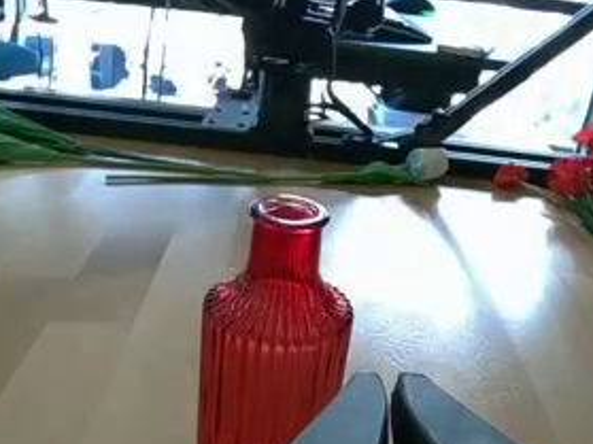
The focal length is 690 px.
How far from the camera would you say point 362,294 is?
1.570 ft

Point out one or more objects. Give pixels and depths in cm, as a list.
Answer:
- vase [275,345]: 25.1 cm

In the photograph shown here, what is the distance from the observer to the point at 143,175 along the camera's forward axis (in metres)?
0.64

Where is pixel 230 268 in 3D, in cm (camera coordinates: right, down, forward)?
(-4.6, 3.4, 48.9)

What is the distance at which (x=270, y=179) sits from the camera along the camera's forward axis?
0.67 m

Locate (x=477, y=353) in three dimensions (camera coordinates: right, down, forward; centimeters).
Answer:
(11.3, 8.3, 42.2)

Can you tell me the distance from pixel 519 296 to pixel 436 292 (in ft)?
0.21

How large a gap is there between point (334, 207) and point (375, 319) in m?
0.20

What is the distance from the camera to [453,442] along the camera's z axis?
76 millimetres

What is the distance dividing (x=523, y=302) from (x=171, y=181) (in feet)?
1.07

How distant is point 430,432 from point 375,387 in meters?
0.02

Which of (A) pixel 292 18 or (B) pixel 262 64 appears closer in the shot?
(A) pixel 292 18

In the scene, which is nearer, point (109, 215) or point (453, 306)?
point (453, 306)

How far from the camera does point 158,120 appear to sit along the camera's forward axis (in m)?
0.75

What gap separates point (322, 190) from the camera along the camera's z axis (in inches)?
26.14

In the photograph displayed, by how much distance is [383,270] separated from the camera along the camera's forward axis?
20.28 inches

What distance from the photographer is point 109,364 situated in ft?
1.21

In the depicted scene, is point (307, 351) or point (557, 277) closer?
point (307, 351)
